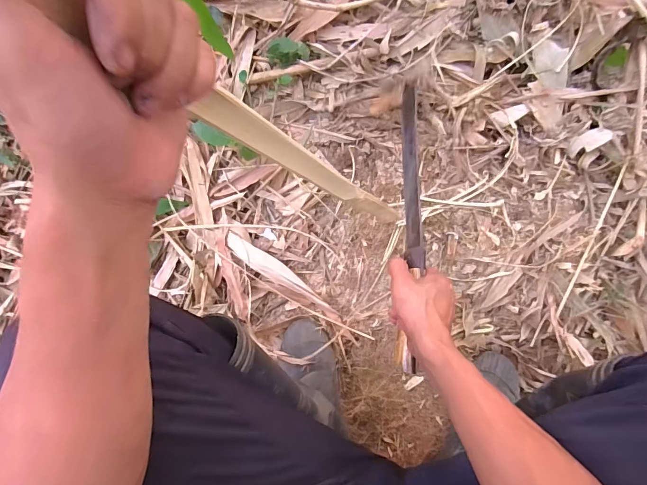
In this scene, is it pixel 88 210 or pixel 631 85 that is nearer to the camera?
pixel 88 210

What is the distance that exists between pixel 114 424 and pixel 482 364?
0.552 metres

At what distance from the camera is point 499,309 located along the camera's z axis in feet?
2.095

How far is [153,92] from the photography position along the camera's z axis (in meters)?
0.170

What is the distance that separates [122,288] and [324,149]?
533 mm

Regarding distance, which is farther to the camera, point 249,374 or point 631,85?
point 631,85

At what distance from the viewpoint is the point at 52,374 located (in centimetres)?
19.7

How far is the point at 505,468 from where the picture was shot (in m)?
0.307

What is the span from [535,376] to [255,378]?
1.621ft

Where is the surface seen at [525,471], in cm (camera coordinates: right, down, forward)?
(16.0, 18.1, 29.5)

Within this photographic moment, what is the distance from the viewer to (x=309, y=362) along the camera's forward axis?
1.985 feet

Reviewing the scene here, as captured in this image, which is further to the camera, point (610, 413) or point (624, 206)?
point (624, 206)

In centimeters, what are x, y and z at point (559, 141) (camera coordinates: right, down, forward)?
(40.6, -17.4, 64.1)

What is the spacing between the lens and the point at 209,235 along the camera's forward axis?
2.226 ft

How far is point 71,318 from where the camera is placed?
7.53 inches

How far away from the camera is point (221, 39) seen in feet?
1.823

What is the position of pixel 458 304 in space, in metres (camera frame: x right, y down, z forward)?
(0.230, 0.106, 0.637)

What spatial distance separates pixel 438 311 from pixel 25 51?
401 mm

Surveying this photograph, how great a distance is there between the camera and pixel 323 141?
0.692 meters

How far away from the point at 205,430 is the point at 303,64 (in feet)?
2.000

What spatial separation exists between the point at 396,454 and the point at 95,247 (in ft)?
1.869

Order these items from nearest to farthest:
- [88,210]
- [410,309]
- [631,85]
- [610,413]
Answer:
[88,210]
[610,413]
[410,309]
[631,85]

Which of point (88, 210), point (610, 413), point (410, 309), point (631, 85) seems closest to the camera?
point (88, 210)
